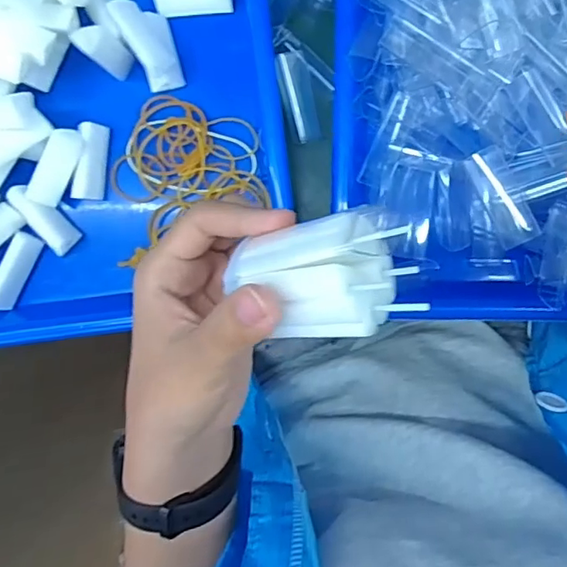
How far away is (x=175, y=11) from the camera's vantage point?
1.057 ft

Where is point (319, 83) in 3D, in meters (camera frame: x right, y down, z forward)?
(0.024, -0.125, 0.313)

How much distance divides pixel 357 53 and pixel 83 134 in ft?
0.551

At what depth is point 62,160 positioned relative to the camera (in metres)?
0.327

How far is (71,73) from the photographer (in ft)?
1.155

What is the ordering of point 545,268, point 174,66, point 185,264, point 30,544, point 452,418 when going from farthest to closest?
point 30,544, point 452,418, point 174,66, point 545,268, point 185,264

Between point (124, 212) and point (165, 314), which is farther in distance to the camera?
point (124, 212)

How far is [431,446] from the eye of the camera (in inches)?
13.19

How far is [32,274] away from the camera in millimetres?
352

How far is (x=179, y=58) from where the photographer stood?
328 mm

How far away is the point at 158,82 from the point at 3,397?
483 millimetres

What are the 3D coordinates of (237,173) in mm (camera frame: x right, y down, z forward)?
(-25, -70, 324)

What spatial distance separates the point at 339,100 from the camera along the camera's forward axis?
0.967 ft

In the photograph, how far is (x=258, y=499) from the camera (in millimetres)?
303

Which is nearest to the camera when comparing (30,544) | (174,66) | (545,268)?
(545,268)

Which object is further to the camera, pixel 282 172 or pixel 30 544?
pixel 30 544

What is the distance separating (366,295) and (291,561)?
0.450 feet

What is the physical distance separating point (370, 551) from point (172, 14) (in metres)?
0.316

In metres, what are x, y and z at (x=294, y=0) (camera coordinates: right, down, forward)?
(0.009, -0.180, 0.316)

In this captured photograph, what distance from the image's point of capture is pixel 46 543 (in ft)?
2.269

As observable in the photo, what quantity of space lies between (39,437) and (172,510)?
0.492m

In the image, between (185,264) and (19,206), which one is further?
(19,206)

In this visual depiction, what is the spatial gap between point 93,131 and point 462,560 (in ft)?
0.985
